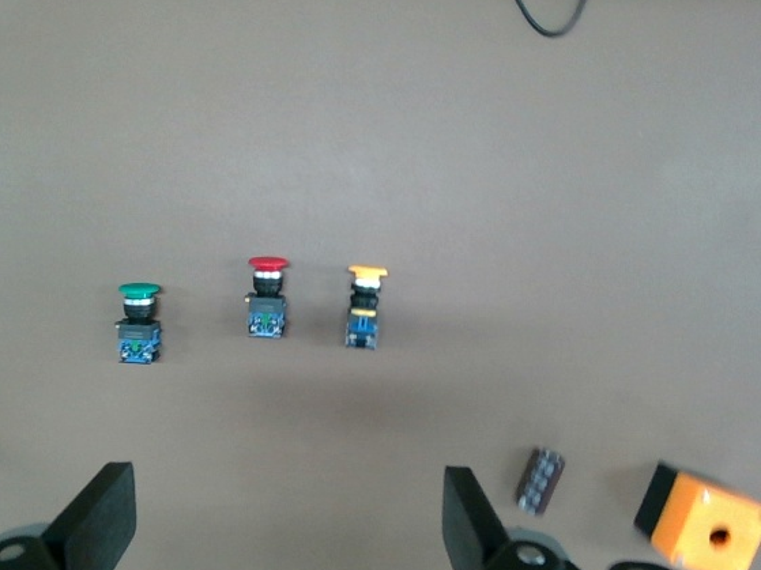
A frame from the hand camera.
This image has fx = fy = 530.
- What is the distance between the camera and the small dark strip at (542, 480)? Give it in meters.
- approximately 0.530 m
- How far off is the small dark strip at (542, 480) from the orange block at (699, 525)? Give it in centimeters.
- approximately 14.4 cm
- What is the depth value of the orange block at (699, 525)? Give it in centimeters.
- approximately 49.7 cm
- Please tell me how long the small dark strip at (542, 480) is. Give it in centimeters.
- approximately 6.7 cm
